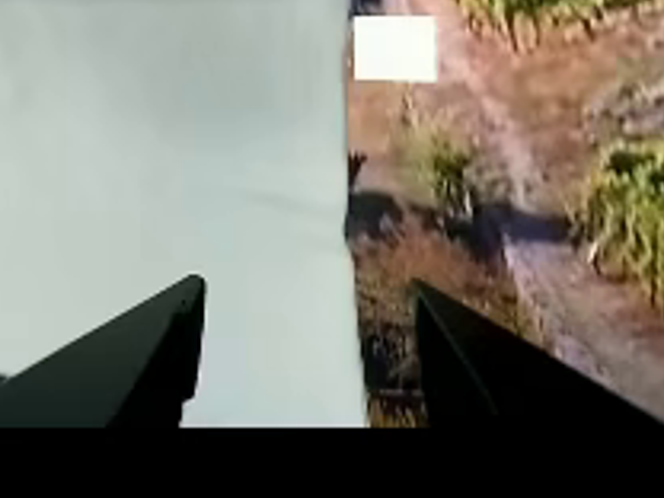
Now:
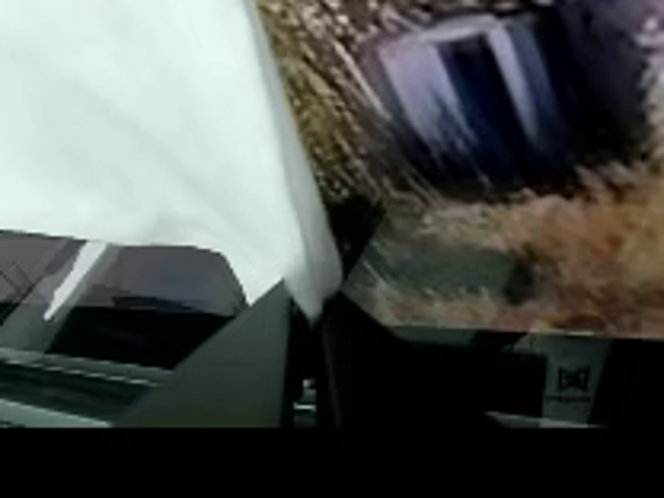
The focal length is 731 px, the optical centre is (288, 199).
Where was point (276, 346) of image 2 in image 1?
on the gripper
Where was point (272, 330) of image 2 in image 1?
on the gripper
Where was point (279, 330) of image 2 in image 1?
on the gripper
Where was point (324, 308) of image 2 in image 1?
on the gripper
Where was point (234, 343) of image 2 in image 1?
on the gripper
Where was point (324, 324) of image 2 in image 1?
on the gripper
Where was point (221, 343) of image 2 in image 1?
on the gripper
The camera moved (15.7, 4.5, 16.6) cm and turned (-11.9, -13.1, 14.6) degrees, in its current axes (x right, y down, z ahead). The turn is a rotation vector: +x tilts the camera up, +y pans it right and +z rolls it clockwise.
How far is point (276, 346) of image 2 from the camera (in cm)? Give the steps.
In image 1: it moves with the camera, so can't triangulate
Depth ≈ 12.6 cm
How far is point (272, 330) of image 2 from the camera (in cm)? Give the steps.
In image 1: it moves with the camera, so can't triangulate
Depth ≈ 13.2 cm
